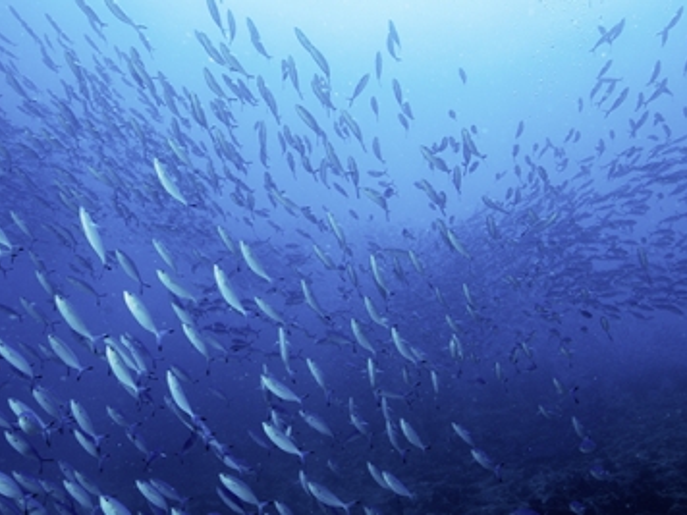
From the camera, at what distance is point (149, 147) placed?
11.1 metres

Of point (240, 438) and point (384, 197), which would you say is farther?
point (240, 438)

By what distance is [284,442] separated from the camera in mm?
5762

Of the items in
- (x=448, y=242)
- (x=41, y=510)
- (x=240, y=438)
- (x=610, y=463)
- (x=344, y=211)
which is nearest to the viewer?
(x=41, y=510)

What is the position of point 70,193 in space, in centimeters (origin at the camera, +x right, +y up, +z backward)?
(-520, 121, -776)

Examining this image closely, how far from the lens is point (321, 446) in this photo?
1309 cm

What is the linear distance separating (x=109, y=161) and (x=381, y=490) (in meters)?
10.6

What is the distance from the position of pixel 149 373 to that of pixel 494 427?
11.0 meters

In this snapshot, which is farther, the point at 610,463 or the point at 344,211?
the point at 344,211

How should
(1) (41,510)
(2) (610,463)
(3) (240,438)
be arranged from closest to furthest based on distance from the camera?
(1) (41,510)
(2) (610,463)
(3) (240,438)

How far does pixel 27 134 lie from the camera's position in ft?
42.7

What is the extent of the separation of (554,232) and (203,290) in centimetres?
1025

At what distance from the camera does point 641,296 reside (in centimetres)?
1317

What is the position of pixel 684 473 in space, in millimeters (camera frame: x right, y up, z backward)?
(5326, -3468, -8161)

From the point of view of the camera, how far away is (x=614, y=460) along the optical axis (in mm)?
9633

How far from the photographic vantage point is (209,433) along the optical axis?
587 cm

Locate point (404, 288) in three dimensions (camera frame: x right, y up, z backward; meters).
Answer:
(2.41, -1.33, -20.05)

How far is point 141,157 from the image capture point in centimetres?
1426

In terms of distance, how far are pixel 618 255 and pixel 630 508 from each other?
8.24m

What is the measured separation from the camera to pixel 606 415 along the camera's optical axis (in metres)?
13.8

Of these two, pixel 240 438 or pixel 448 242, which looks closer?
pixel 448 242

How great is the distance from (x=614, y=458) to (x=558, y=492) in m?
2.39

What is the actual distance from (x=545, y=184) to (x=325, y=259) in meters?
9.31
